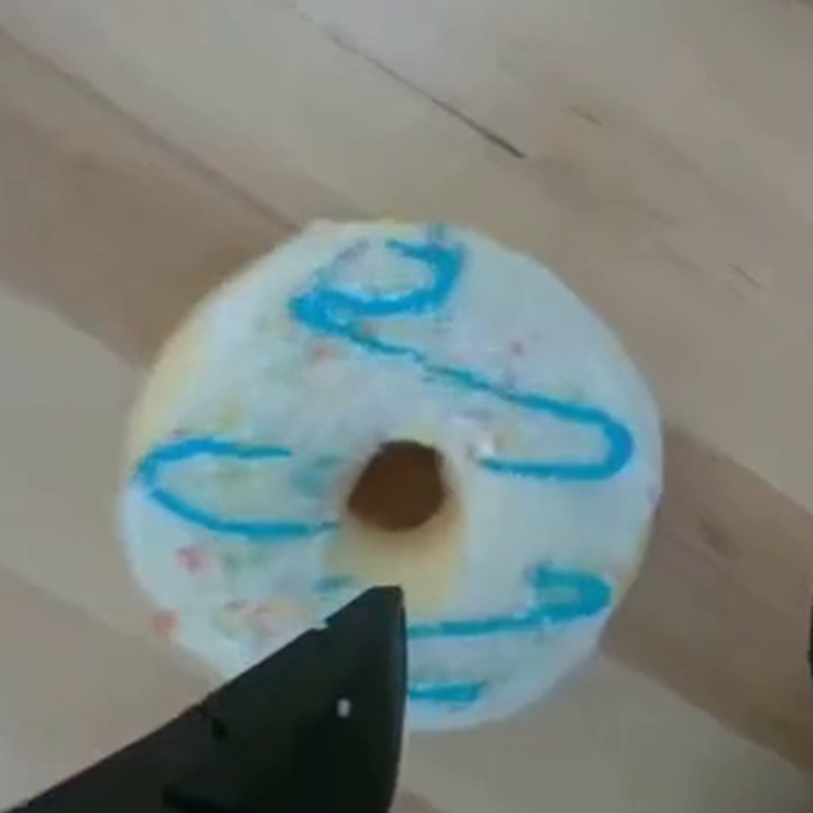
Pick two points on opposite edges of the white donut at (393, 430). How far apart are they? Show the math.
Real size: about 7.5 cm
Edge pixels: (137, 400), (648, 532)
Size in pixels = sqrt((648 - 137)^2 + (532 - 400)^2) = 528 px
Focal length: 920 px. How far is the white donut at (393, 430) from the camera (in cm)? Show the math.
Depth = focal length * real size / size in pixels = 920 * 7.5 / 528 = 13.1 cm
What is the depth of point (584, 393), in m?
0.128
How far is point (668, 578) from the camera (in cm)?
16.6
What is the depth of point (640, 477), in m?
0.132
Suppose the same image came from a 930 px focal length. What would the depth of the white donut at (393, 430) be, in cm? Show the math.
Depth = focal length * real size / size in pixels = 930 * 7.5 / 528 = 13.2 cm
